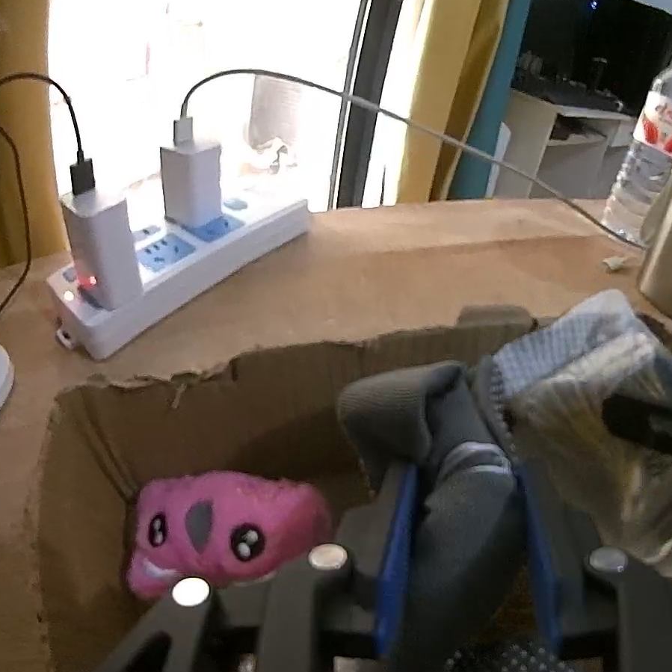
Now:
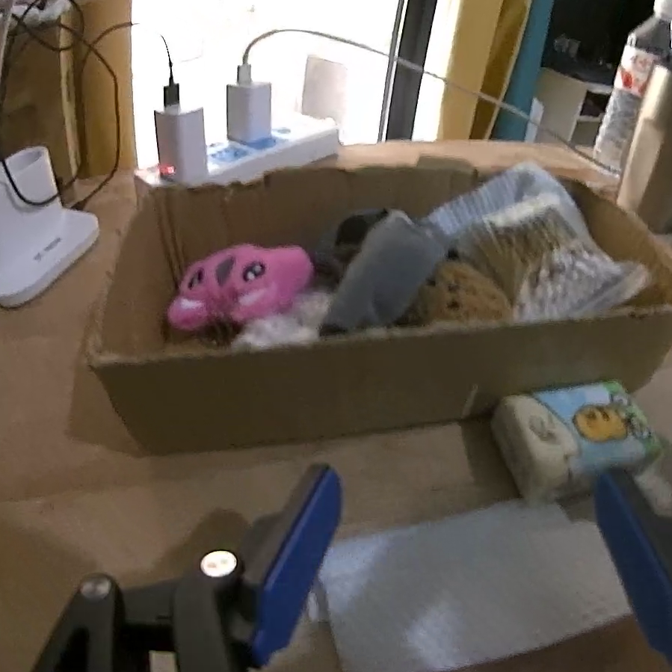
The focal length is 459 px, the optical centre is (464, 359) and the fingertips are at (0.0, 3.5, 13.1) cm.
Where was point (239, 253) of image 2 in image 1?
[217, 495]
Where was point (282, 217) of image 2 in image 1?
[264, 416]
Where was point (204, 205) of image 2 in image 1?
[143, 408]
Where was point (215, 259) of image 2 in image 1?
[181, 498]
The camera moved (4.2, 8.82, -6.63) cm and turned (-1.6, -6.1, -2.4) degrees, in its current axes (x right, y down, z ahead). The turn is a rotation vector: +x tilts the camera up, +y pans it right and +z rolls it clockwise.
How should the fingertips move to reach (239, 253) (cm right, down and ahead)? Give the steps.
In image 1: (217, 495)
Lens distortion: too large to triangulate
Estimated depth ≈ 19.7 cm
Right of the camera ≈ -10.8 cm
Down from the camera ≈ -5.1 cm
From the fingertips = (right, down, depth) - fingertips = (-10.8, -5.1, 19.7) - (0.0, 3.5, 13.1) = (-10.8, -8.6, 6.6) cm
Between the fingers? no
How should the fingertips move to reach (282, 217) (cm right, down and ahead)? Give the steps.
In image 1: (264, 416)
Lens distortion: too large to triangulate
Estimated depth ≈ 22.6 cm
Right of the camera ≈ -9.8 cm
Down from the camera ≈ -7.6 cm
From the fingertips = (right, down, depth) - fingertips = (-9.8, -7.6, 22.6) - (0.0, 3.5, 13.1) = (-9.8, -11.1, 9.5) cm
Between the fingers? no
